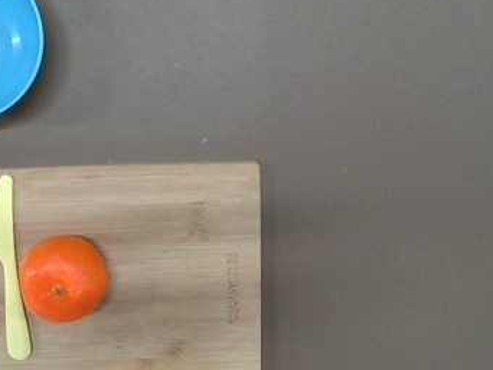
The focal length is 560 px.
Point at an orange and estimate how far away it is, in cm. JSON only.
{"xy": [62, 278], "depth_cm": 45.8}
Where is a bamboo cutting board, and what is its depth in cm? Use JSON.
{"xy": [175, 303], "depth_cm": 52.4}
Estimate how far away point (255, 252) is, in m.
0.518
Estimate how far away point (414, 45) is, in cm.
50.5
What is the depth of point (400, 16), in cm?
50.0
